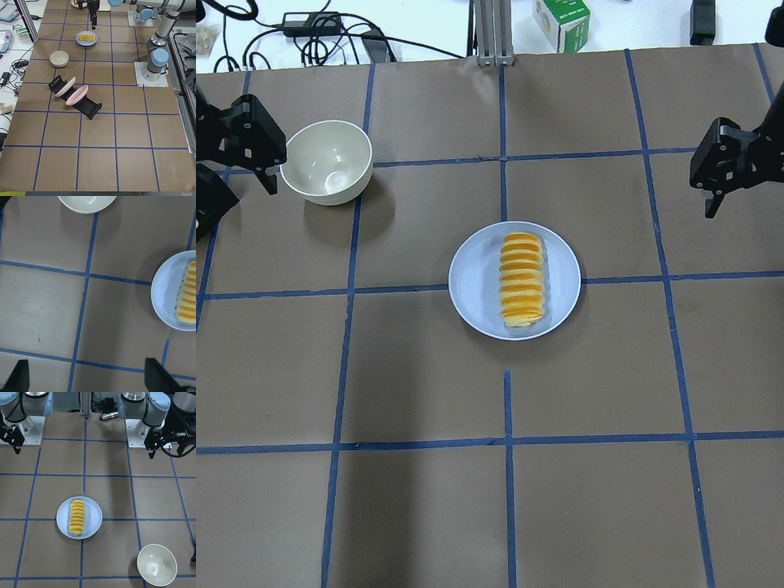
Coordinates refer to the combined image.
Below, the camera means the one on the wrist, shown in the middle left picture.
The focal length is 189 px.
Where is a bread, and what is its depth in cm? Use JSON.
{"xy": [190, 292], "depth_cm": 45.8}
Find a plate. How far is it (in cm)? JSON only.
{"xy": [166, 290], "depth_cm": 49.3}
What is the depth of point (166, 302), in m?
0.496
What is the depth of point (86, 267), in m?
0.492
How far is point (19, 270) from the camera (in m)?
0.497
